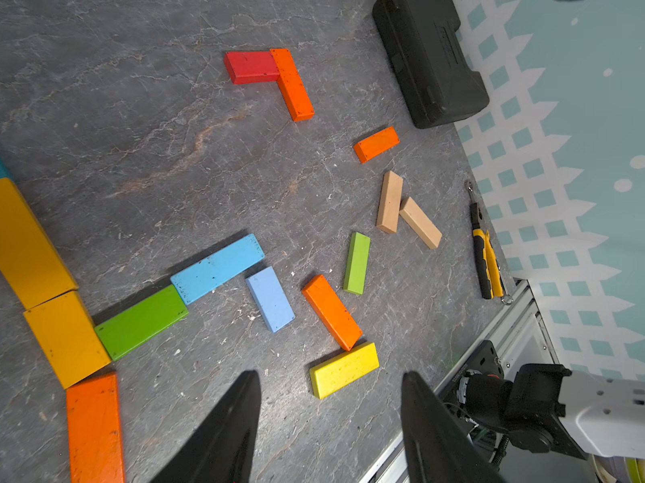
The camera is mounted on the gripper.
Pixel 632,313 sits 0.471 m from the camera.
Pixel 443,314 sits 0.440 m from the camera.
Pixel 102,393 sits 0.211 m from the camera.
Pixel 509,337 sits 0.517 m from the camera.
